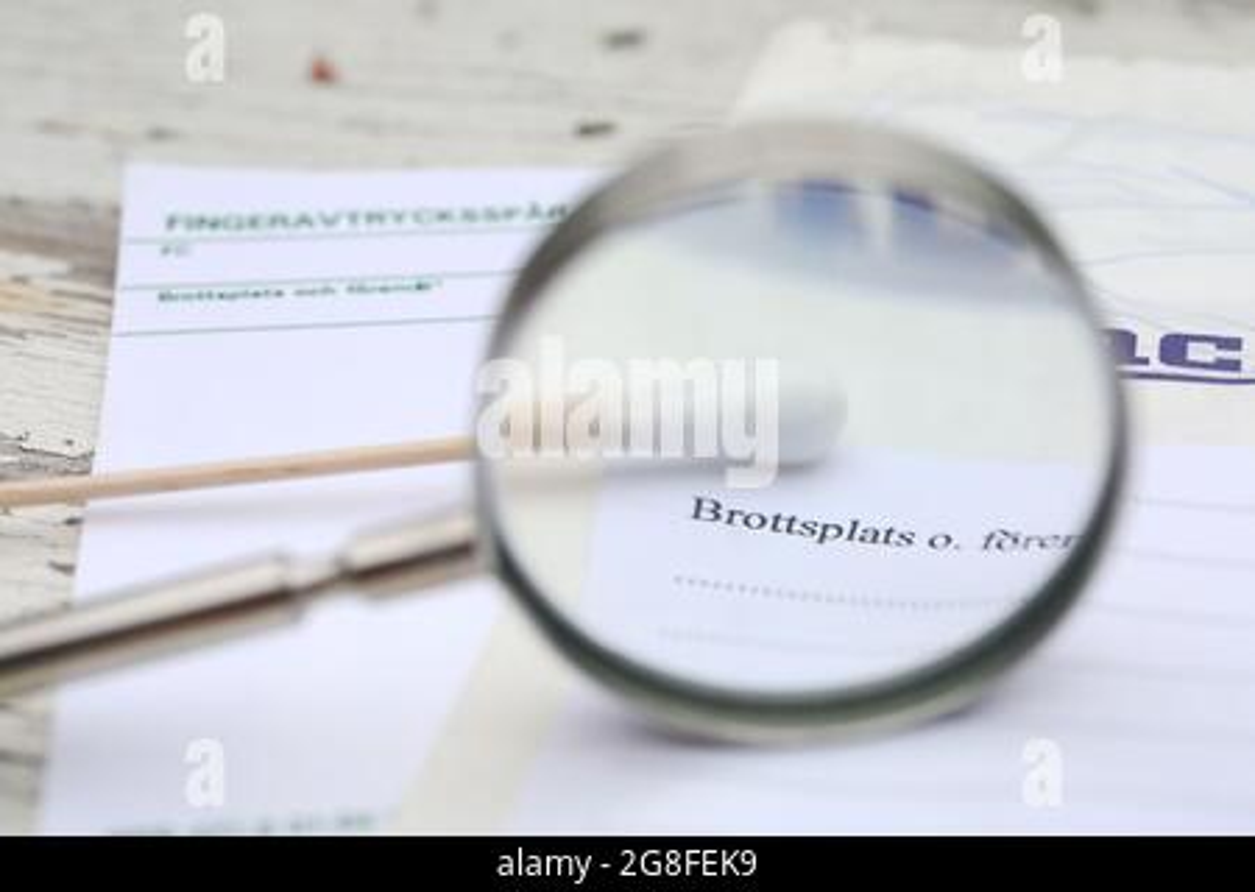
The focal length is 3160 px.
Question: Depth estimate for the magnifying glass metal rim at (799, 165), please. Measure in inches. Reply in plain English.
Answer: Estimated at 14.1 inches.

Question: Tell me the width of the magnifying glass lens at (799, 441) in the real world. Measure in inches. Reply in plain English.
Answer: About 3.1 inches across.

Question: To grasp the magnifying glass metal rim at (799, 165), what opening width is needed? Measure in inches. Reply in plain English.
Answer: Maybe 2.9 inches.

Question: Depth reading at the magnifying glass lens at (799, 441)? Measure in inches. Reply in plain English.
Answer: Maybe 16.1 inches.

